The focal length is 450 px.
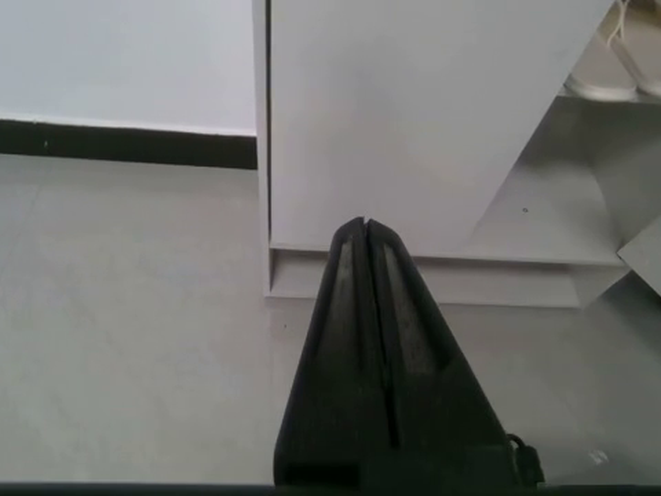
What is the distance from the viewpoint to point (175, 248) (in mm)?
586

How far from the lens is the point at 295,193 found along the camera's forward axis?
40.6cm

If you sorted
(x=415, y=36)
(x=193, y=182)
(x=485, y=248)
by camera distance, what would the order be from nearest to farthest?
(x=415, y=36)
(x=485, y=248)
(x=193, y=182)

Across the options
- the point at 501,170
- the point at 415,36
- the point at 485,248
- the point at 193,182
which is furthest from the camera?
the point at 193,182

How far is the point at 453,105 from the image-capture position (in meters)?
0.34

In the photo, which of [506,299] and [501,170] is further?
[506,299]

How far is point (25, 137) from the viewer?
1.986 ft

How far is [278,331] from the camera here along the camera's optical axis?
54.5cm

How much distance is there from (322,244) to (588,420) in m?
0.39

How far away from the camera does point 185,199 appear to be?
626 millimetres

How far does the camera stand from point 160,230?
597mm

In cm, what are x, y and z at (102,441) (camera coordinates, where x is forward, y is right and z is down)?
(45.2, -23.3, 19.8)

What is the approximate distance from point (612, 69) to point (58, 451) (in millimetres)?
634

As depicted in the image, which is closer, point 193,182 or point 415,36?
point 415,36

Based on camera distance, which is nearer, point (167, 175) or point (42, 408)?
point (42, 408)

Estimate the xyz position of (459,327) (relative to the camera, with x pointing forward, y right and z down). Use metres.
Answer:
(0.586, 0.166, 0.103)

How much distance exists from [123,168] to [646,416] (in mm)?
763

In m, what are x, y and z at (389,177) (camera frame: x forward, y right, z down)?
(0.394, 0.050, -0.062)

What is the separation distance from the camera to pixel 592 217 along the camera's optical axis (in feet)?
1.75

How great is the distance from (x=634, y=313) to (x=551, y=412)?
20.8 centimetres

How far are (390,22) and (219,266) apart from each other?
0.39 m

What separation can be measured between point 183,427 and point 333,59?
391mm

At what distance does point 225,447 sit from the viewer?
18.32 inches
